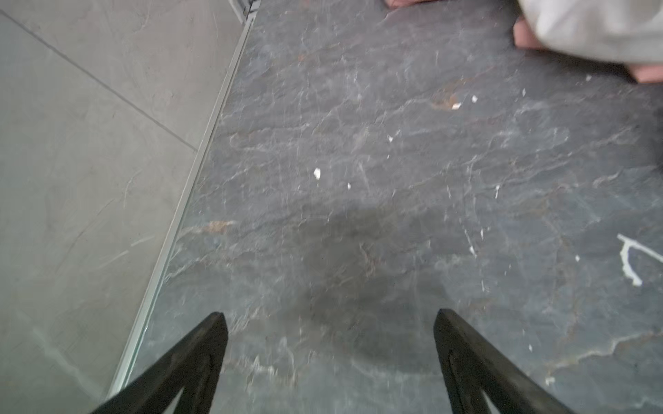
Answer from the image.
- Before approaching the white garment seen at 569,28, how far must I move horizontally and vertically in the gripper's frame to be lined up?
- Right 0.159 m, up 0.113 m.
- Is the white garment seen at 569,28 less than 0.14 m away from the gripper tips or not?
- No.
